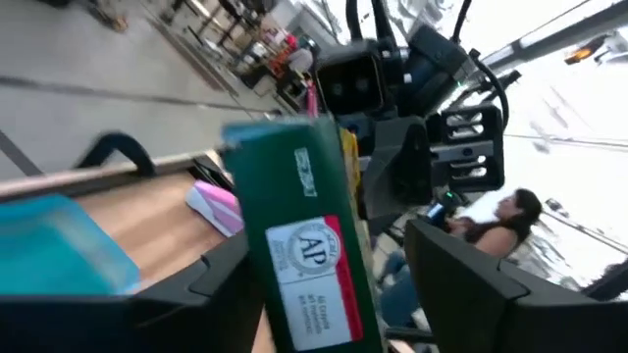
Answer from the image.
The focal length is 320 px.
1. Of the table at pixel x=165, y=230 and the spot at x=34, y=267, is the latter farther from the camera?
No.
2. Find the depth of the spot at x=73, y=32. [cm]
260.2 cm.
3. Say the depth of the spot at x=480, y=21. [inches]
122.8 in.
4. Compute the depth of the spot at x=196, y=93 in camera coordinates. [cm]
368.3 cm.
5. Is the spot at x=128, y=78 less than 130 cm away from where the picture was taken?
No.
